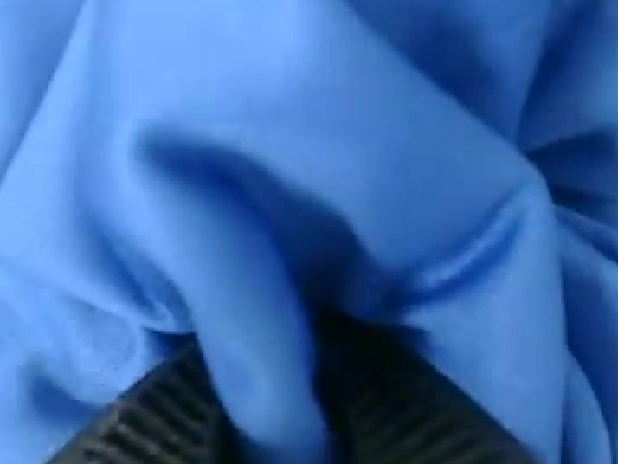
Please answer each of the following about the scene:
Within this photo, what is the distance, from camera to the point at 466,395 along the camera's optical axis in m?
0.098

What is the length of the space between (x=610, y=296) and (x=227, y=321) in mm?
51

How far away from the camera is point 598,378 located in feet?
0.355

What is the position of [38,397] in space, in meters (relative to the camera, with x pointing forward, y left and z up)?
(0.126, 0.042, -0.026)

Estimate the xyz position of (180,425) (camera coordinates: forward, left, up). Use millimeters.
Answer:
(99, 16, -24)

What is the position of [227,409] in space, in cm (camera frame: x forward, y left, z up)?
(9.9, 1.0, -2.2)

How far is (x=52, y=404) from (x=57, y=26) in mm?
58

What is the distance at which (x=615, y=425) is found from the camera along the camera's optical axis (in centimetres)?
11.0

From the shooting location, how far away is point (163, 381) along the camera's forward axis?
0.344 ft

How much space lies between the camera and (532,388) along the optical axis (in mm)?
96

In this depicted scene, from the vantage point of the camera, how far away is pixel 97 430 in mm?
98

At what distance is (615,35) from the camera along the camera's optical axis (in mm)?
101

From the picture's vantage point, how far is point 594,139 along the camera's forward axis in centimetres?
10.4

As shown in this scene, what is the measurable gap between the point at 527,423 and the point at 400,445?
1.7 centimetres

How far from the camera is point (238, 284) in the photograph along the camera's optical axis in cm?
9.3
